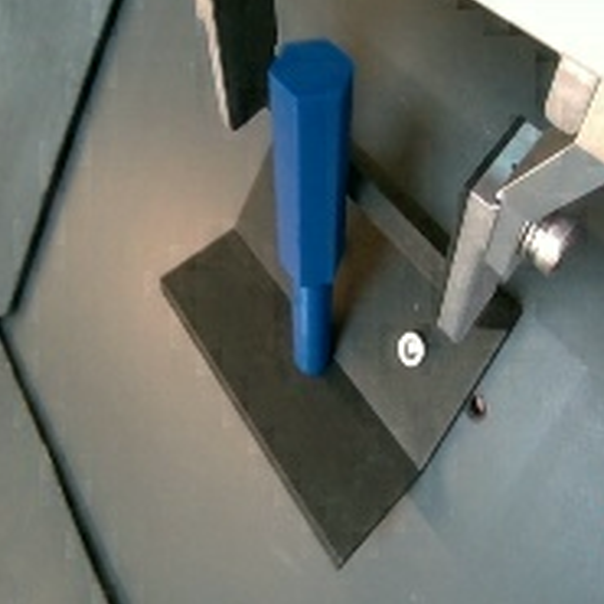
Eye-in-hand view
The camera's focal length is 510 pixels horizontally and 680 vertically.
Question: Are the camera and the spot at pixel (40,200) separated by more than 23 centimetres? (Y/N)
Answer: Y.

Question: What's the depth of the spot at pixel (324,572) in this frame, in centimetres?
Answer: 21.7 centimetres.

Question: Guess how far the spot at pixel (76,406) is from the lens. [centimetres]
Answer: 32.3 centimetres.

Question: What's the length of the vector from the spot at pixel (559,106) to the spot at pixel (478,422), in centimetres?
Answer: 11.3 centimetres.

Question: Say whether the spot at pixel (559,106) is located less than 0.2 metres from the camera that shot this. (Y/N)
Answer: Y.

